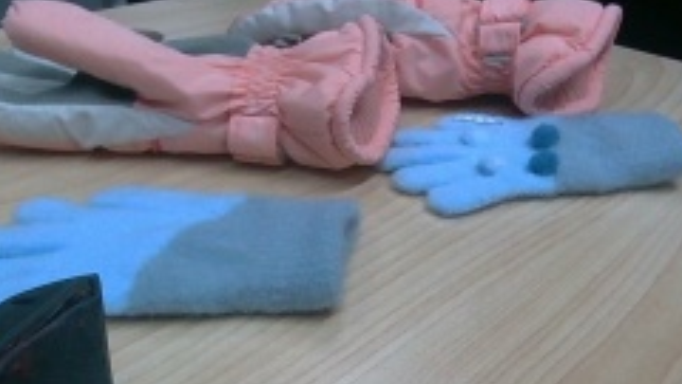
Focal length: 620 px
Estimate the actual length of the blue glove at x=475, y=160. Measure in centimetres. Tell me briefly.
Roughly 13 centimeters.
